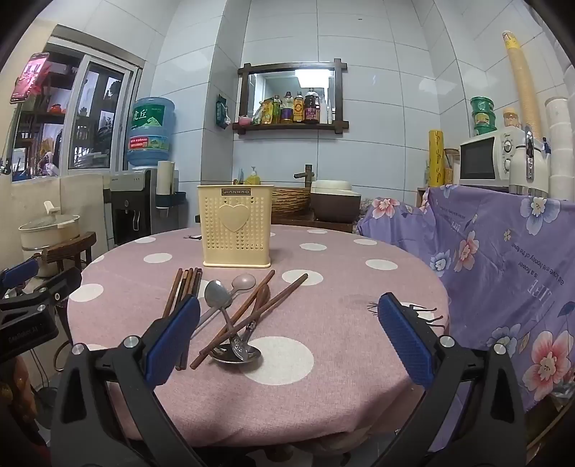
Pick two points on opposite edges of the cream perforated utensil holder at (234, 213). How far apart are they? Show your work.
True size ~ 13.0 cm
Edges: (201, 226), (270, 226)
Size in pixels = 270 - 201 = 69 px
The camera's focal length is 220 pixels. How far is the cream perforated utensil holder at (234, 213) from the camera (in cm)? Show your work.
Depth = focal length * true size / size in pixels = 220 * 13.0 / 69 = 41.4 cm
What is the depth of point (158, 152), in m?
0.974
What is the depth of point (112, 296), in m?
0.246
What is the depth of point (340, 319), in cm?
25.0
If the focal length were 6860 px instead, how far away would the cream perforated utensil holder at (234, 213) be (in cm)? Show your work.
Depth = focal length * true size / size in pixels = 6860 * 13.0 / 69 = 1292.5 cm
